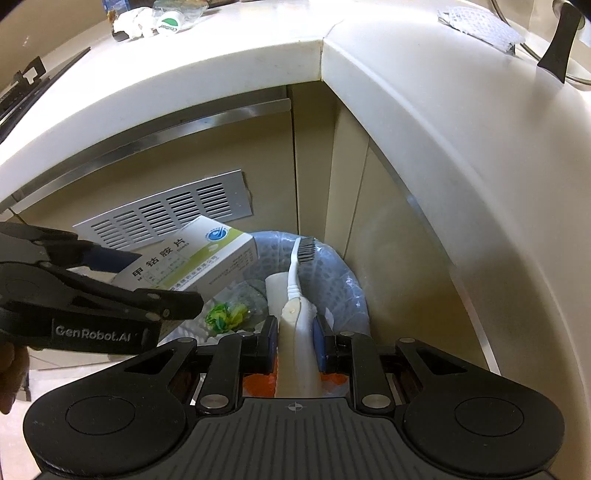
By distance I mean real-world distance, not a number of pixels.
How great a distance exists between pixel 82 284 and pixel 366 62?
0.632 ft

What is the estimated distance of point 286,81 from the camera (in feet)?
0.62

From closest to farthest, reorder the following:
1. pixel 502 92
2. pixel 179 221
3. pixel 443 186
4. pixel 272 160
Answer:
1. pixel 443 186
2. pixel 502 92
3. pixel 272 160
4. pixel 179 221

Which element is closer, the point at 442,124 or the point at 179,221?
the point at 442,124

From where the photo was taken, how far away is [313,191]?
34.4 cm

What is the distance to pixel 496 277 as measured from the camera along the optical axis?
78 millimetres

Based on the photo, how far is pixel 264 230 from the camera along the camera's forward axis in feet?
1.27

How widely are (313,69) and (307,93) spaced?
43mm

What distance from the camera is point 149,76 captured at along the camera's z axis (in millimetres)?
154

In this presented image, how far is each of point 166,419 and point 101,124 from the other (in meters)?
0.22

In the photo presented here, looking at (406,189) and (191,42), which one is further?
(191,42)

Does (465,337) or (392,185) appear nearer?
(465,337)

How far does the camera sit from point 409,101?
0.11m

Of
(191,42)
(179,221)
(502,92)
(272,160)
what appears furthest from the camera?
(179,221)

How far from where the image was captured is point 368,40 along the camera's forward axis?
0.17 metres

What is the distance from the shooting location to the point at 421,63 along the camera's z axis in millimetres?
143

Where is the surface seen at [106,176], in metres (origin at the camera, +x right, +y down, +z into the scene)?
(-0.188, -0.077, 0.233)

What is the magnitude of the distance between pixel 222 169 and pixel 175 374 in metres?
0.25

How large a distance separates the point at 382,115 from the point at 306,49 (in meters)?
0.10

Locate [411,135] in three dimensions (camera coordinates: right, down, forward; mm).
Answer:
(56, -52, 110)

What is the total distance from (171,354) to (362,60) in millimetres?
181

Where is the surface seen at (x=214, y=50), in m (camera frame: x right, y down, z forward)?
(-0.058, -0.155, 0.167)

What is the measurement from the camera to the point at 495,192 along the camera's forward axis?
8.0 centimetres
